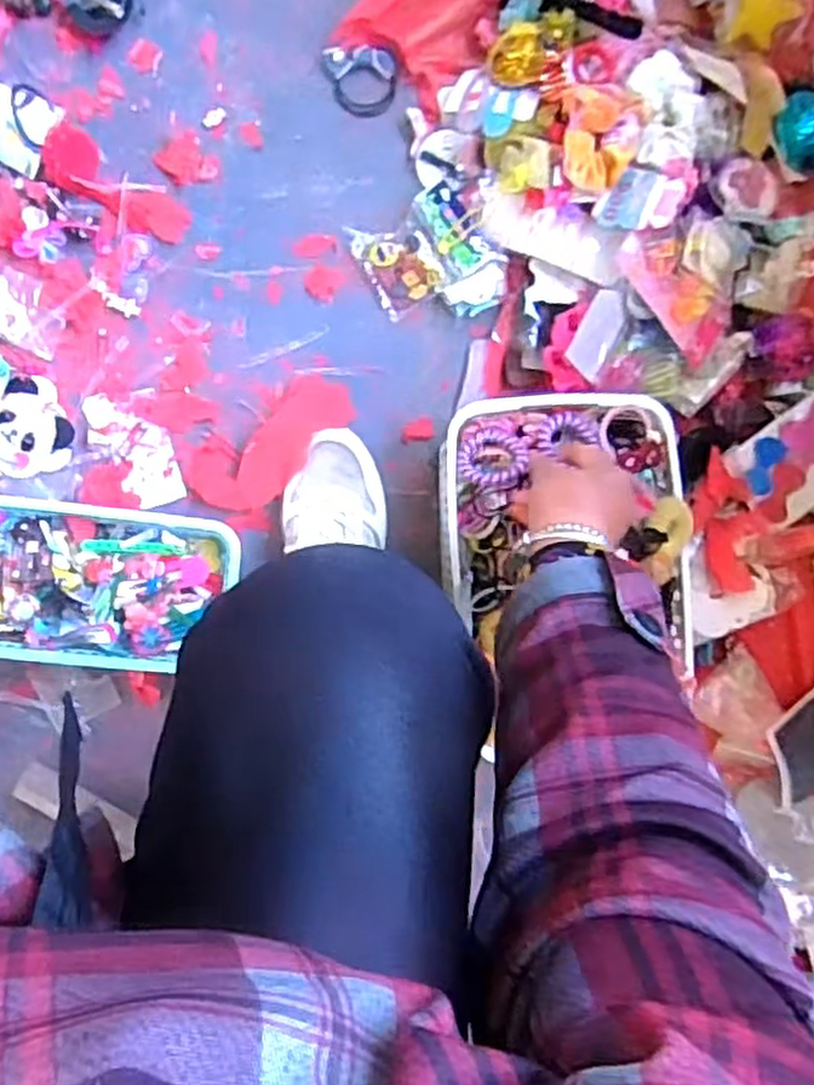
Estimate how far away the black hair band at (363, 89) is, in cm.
71.7
